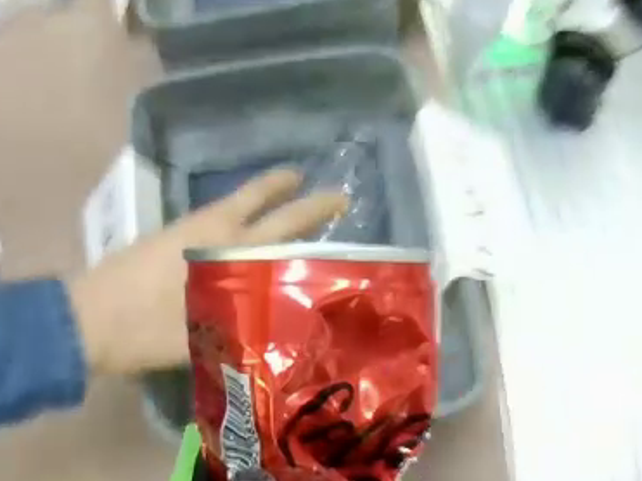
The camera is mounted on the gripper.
> Which object lies further away from the lens, the surface at (142, 115) or the surface at (322, 355)?
The surface at (142, 115)
> How do the surface at (409, 18) and the red can seen at (310, 414) compare, which is closer to the camera?
The red can seen at (310, 414)
> Given the surface at (371, 360) and the surface at (308, 104), return the one farther from the camera.
The surface at (308, 104)
> Depth of the surface at (308, 71) from the viewer? No need to be exact.
Roughly 494 mm
> Where along the depth axis is the surface at (585, 125), counting from the camera? No need to be exact.
Roughly 703 mm
